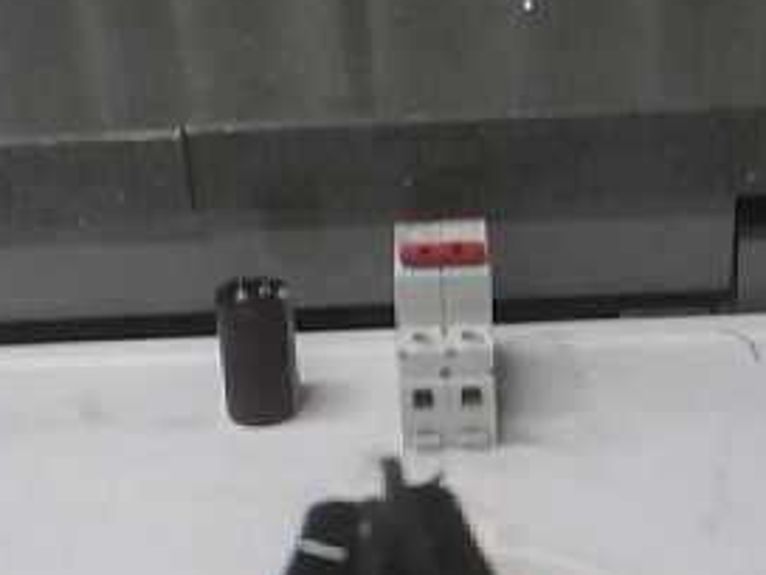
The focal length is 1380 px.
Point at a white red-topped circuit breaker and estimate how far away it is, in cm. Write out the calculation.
Position in the image: (443, 336)
Endpoints: (440, 222), (451, 447)
Apparent size = √((451 - 440)² + (447 - 222)²) = 225 px
Physical size ≈ 8.4 cm
Depth = focal length × physical size / apparent size = 1380 × 8.4 / 225 = 51.5 cm
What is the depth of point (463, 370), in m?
0.498
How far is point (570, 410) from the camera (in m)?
0.533
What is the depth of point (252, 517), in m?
0.486
